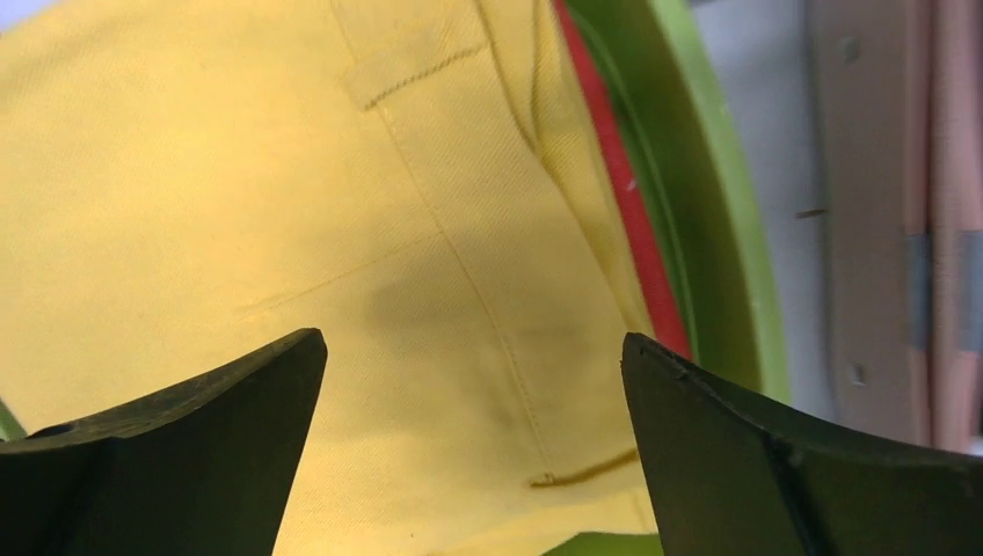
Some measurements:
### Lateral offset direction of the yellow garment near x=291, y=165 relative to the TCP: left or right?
Left

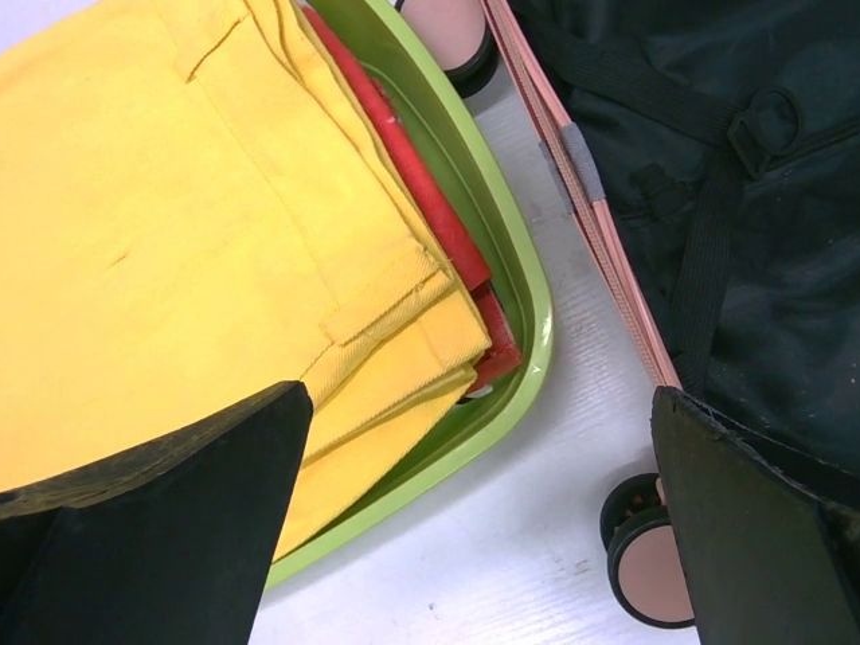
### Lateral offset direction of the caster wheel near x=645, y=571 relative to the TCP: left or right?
Right

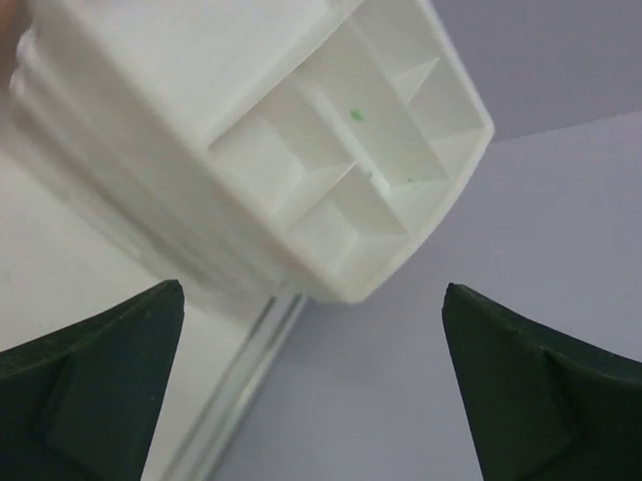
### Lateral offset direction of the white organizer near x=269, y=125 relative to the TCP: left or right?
Left

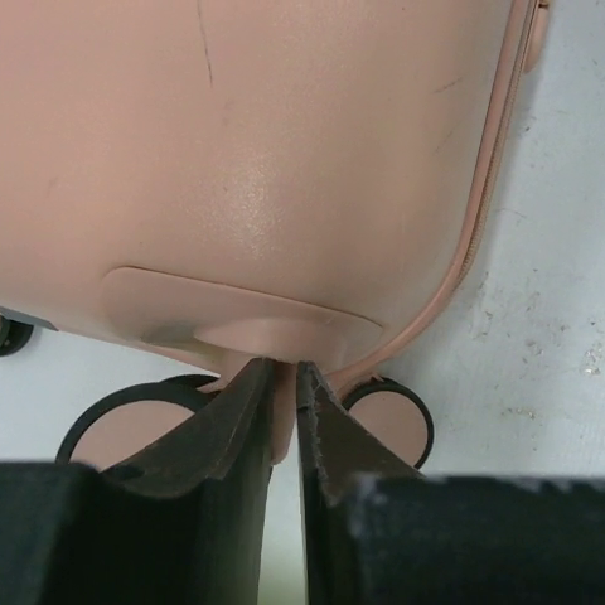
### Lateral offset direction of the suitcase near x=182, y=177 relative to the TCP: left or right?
Left

